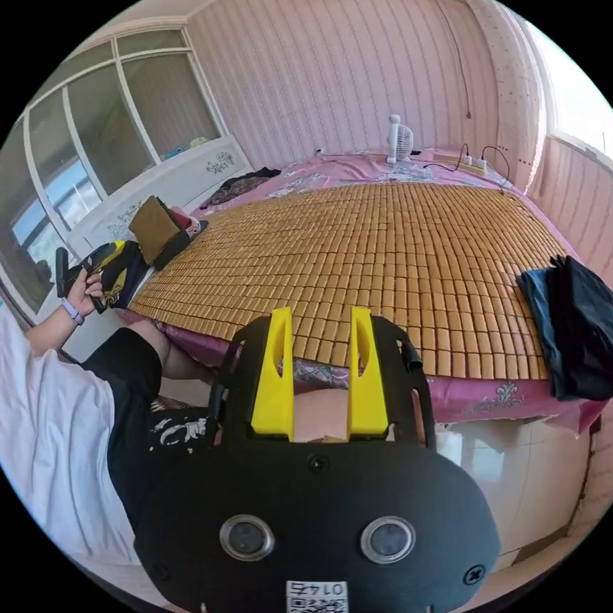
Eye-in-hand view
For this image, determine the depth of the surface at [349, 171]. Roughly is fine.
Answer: 1041 millimetres.
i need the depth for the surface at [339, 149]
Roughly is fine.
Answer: 1643 millimetres.
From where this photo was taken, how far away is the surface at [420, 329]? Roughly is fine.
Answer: 308 millimetres.
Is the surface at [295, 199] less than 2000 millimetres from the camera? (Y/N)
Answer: Y.
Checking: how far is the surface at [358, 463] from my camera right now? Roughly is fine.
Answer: 42 millimetres.
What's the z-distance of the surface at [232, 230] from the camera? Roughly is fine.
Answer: 869 millimetres.
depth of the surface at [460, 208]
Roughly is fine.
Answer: 514 millimetres.
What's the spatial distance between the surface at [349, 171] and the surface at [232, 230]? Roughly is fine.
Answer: 793 millimetres.
